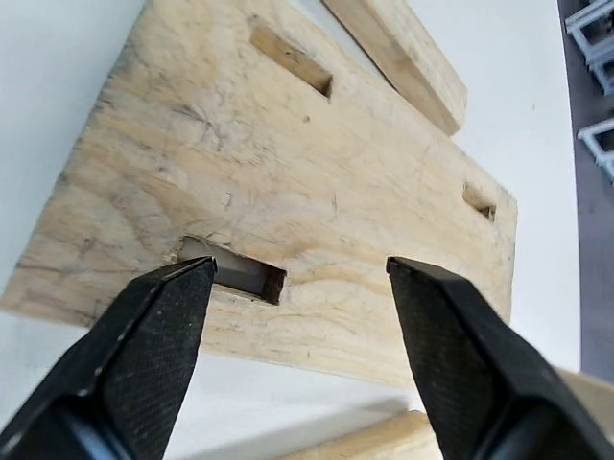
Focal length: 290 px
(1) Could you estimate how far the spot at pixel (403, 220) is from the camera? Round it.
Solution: Close to 14 cm.
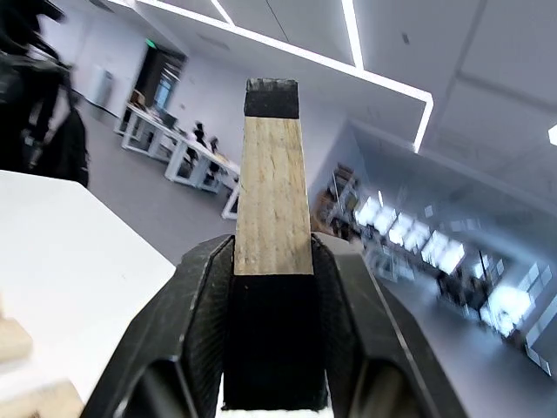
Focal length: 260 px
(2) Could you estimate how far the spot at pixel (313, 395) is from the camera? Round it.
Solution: Close to 8 cm.
